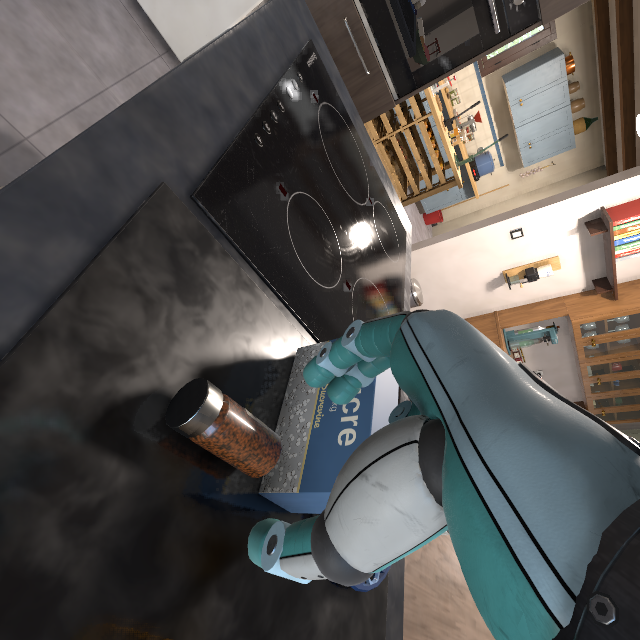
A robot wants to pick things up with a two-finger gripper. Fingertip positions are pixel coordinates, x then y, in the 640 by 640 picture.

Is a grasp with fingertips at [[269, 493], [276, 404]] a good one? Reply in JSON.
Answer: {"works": false, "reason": "misses"}

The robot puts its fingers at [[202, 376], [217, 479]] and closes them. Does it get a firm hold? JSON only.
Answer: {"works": true}

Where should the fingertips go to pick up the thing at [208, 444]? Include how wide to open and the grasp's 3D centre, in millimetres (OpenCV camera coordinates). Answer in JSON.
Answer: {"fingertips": [[211, 488], [226, 386]], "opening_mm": 81, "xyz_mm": [-82, 94, 305]}

